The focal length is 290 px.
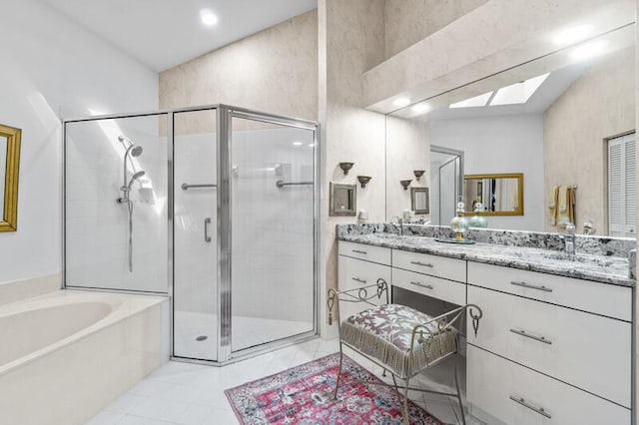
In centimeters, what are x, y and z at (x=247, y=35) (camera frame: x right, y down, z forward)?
(-80, -196, 321)

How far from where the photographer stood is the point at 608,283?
3.49ft

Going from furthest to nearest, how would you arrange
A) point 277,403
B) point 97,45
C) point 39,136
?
point 97,45 > point 39,136 > point 277,403

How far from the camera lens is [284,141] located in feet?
8.60

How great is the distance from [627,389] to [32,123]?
143 inches

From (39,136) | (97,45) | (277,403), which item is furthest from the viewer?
(97,45)

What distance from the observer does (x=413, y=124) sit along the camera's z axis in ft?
8.87

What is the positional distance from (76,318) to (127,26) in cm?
247

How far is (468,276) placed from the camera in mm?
1549

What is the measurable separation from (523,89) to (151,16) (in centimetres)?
301

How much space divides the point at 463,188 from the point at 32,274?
3.33 m

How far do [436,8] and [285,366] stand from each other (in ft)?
10.1

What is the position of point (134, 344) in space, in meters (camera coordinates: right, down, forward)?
(-1.20, 0.86, 1.88)

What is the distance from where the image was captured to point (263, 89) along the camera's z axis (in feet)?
10.5

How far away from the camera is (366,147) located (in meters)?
2.74

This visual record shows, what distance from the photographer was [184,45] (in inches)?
120

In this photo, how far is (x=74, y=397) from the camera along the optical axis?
148 centimetres

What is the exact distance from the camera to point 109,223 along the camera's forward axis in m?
2.47

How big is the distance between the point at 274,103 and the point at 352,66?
958 mm

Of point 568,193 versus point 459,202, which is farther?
point 459,202

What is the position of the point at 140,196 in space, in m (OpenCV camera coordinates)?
(-1.51, -0.14, 2.45)

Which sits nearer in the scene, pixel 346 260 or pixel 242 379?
pixel 242 379
